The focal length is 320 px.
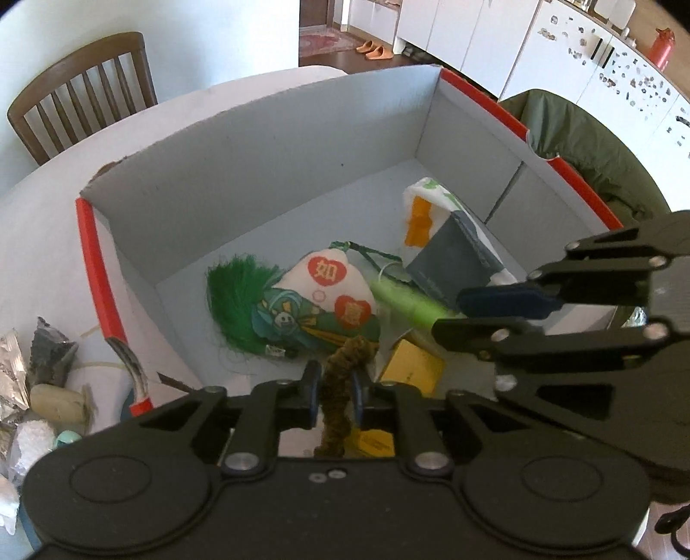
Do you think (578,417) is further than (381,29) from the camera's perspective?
No

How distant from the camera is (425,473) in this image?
5.6cm

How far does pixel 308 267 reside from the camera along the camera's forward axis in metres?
0.188

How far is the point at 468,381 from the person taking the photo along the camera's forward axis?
203mm

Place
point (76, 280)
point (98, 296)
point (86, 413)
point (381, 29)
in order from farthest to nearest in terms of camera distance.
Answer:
point (381, 29)
point (76, 280)
point (86, 413)
point (98, 296)

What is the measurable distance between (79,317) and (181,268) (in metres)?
0.106

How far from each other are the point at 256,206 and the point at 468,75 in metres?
2.055

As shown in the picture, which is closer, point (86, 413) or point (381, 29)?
point (86, 413)

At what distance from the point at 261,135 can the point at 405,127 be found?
0.138 meters

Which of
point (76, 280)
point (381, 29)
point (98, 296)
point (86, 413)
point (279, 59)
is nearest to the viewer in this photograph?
point (98, 296)

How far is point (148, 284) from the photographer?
0.680ft

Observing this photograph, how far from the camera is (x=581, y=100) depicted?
3.358 ft

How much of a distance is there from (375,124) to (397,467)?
24.5 centimetres

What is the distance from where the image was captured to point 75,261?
0.732ft

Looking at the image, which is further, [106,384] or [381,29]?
[381,29]

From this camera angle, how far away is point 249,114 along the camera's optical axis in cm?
16.4

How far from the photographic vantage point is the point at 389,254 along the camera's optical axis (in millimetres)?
247

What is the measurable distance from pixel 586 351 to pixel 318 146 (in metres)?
0.212

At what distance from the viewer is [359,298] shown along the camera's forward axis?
0.188m

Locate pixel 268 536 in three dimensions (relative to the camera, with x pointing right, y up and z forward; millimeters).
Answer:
(-11, -39, 40)

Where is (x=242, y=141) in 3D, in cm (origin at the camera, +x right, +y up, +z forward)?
(-6.0, 9.4, 17.7)

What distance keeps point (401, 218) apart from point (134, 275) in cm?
21.2

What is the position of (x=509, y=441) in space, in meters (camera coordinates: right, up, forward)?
(0.040, -0.035, 0.062)
